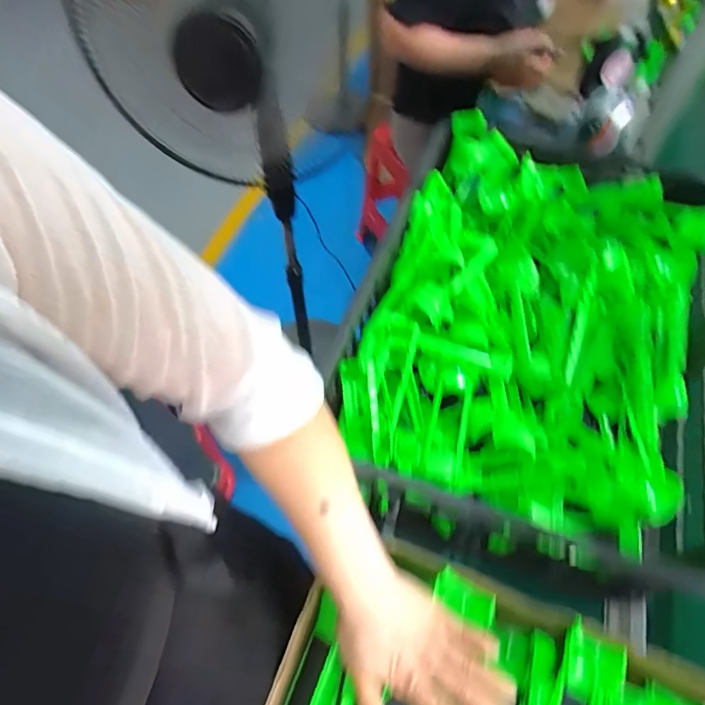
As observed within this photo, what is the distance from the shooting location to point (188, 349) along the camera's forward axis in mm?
248

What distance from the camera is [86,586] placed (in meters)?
0.242

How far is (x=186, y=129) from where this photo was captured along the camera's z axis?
2.611ft

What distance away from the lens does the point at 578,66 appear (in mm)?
954

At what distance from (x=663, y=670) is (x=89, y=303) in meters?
0.528

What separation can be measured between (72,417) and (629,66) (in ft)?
3.400

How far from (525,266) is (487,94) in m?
0.546

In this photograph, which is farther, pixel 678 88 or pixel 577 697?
pixel 678 88

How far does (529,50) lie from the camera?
900 millimetres

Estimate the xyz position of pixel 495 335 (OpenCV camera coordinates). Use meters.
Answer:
(0.182, -0.020, 0.580)

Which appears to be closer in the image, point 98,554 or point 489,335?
point 98,554

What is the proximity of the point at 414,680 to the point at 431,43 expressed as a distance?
1.064m

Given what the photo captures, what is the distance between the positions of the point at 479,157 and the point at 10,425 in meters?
0.707

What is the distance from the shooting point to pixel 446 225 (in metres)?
0.663

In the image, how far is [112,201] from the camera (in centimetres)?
21.2

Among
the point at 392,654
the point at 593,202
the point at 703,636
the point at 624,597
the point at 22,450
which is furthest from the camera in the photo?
the point at 593,202

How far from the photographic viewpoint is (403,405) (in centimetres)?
55.0

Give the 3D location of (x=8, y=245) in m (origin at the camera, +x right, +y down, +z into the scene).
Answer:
(-0.118, -0.036, 0.164)

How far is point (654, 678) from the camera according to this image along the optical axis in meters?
0.388

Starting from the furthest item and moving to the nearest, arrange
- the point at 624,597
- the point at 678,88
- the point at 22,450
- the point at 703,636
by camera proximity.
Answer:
the point at 678,88 > the point at 703,636 > the point at 624,597 > the point at 22,450

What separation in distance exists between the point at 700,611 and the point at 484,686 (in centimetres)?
37.1

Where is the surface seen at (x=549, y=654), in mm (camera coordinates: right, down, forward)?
(175, 267, 388)

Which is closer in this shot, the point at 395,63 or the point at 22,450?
the point at 22,450
